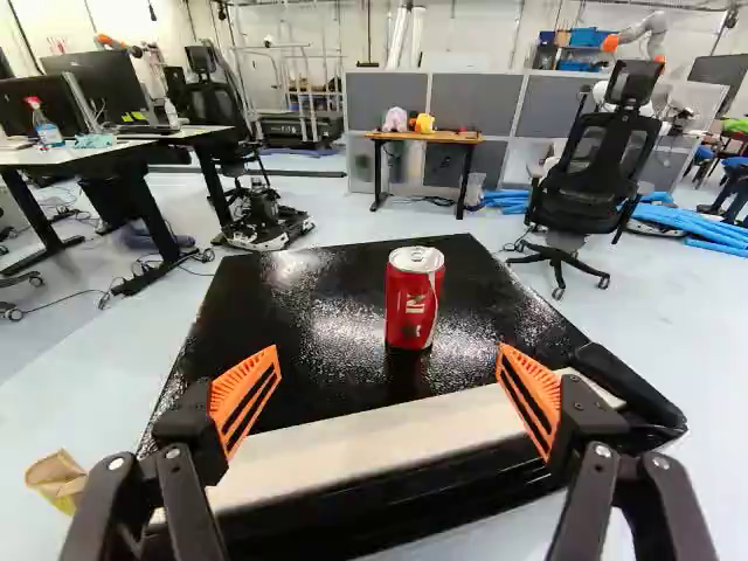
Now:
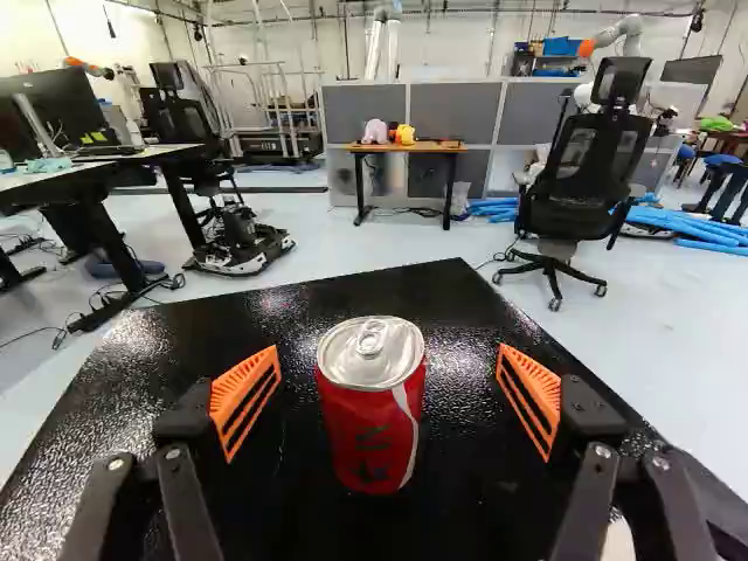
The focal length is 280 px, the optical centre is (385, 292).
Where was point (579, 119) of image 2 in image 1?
[591, 118]
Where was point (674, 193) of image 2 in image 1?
[692, 193]
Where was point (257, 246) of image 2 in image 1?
[280, 226]
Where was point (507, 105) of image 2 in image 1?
[527, 98]
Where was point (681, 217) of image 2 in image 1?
[692, 218]
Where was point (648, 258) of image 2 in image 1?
[655, 256]
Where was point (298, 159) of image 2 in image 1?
[317, 143]
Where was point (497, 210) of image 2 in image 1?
[510, 202]
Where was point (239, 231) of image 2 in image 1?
[264, 212]
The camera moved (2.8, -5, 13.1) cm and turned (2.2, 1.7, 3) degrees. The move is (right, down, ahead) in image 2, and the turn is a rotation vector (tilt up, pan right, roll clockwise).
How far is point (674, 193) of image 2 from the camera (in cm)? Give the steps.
In image 1: (692, 193)
Lens distortion: too large to triangulate
Depth by eye ≈ 364.3 cm
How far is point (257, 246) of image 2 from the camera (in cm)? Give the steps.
In image 1: (280, 226)
Lens distortion: small
Corrected for the turn = (280, 226) rotated by (-2.2, -1.7, -3) degrees = (268, 242)
Disparity in x = 268 - 257 = 11 px
Pixels from centre = 268 - 385 = -117 px
Depth = (focal length × move right - pixels from centre × move ahead) / disparity = (280 × 2.8 - (-117) × 13.1) / 11 = (784 - (-1532.7)) / 11 = 2316.7 / 11 = 210.6 cm
